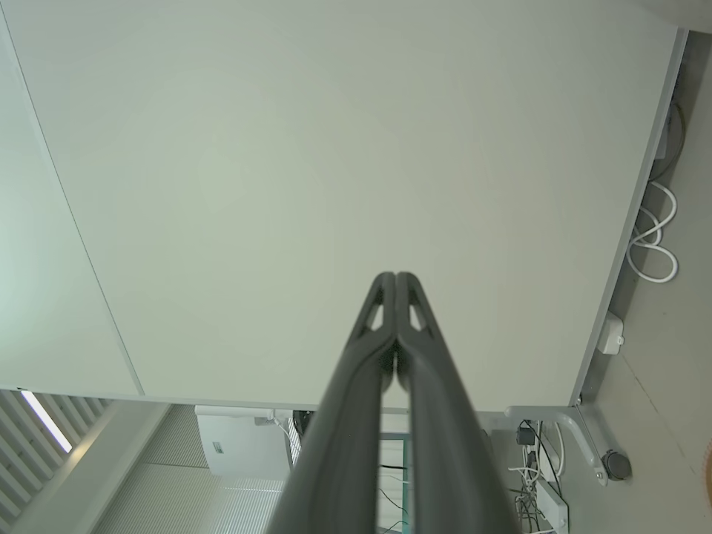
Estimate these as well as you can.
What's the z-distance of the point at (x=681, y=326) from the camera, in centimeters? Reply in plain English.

Maybe 60.6 centimetres.

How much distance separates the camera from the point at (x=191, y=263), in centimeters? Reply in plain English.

It's 84.6 centimetres away.

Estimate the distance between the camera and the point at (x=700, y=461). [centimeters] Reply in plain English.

Looks like 54.5 centimetres.

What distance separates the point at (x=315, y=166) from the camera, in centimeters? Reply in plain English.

70.6 centimetres from the camera.

